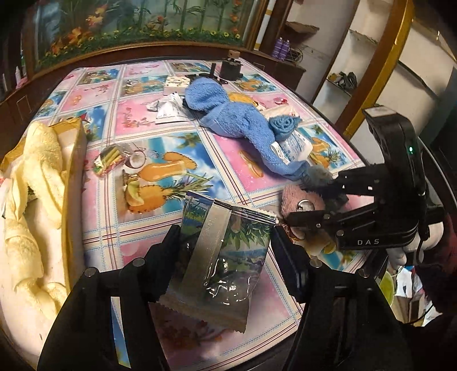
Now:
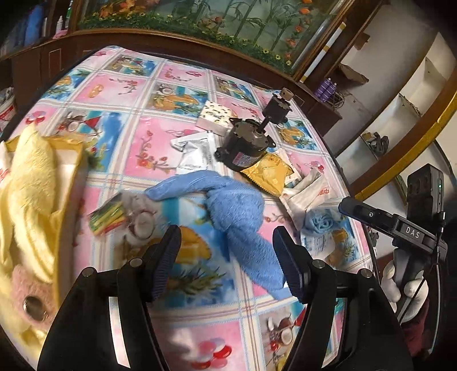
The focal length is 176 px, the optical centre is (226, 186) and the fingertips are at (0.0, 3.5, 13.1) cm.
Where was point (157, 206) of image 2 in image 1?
[145, 146]
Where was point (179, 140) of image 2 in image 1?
[152, 103]
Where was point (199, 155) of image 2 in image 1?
[170, 107]
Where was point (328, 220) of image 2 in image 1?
[288, 118]
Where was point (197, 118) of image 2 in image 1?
[163, 89]
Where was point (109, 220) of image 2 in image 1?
[109, 160]
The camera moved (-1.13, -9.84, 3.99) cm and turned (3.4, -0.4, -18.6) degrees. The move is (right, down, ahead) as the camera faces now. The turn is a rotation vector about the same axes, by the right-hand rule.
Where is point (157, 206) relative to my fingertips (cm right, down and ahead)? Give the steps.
Match in image 1: (145, 146)
Lens distortion: too large to triangulate
Estimated depth ≈ 18.5 cm
Right of the camera ≈ -7.7 cm
Down from the camera ≈ 2.2 cm
Offset = (right, down, depth) - fingertips = (-7.7, 2.2, 18.5) - (0.0, 3.5, 13.1) = (-7.7, -1.3, 5.4) cm
Is that point where the fingertips would close? no
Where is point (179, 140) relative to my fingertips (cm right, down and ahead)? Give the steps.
Match in image 1: (152, 103)
Lens distortion: too large to triangulate
Estimated depth ≈ 23.9 cm
Right of the camera ≈ -6.7 cm
Down from the camera ≈ -6.6 cm
Offset = (right, down, depth) - fingertips = (-6.7, -6.6, 23.9) - (0.0, 3.5, 13.1) = (-6.7, -10.1, 10.8) cm
Is that point where the fingertips would close? no
